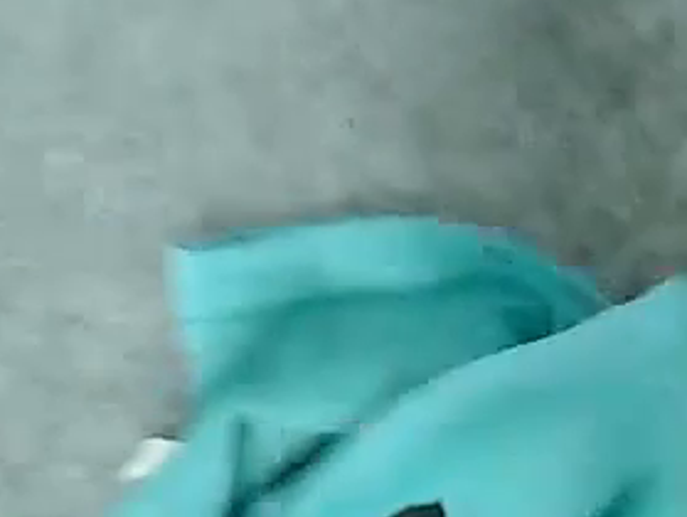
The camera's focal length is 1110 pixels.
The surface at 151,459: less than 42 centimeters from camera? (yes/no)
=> yes
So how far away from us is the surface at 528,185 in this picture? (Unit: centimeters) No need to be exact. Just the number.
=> 26
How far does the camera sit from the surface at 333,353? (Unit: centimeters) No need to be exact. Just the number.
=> 25
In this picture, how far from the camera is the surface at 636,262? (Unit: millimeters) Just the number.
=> 246
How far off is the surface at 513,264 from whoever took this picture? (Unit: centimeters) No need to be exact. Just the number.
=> 24
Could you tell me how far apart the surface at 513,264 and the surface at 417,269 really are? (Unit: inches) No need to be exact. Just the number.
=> 1
